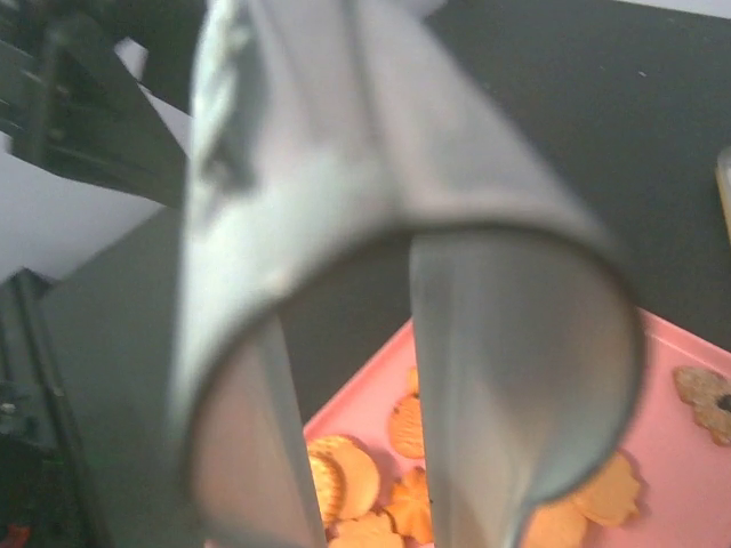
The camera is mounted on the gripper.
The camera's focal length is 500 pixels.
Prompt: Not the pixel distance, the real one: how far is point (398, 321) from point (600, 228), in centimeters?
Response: 17.1 cm.

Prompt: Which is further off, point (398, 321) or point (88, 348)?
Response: Point (88, 348).

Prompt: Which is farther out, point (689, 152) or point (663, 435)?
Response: Point (689, 152).

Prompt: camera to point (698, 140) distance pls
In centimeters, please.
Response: 39.3 cm.

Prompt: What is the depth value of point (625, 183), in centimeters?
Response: 39.1 cm.

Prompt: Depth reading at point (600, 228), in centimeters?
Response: 37.2 cm.

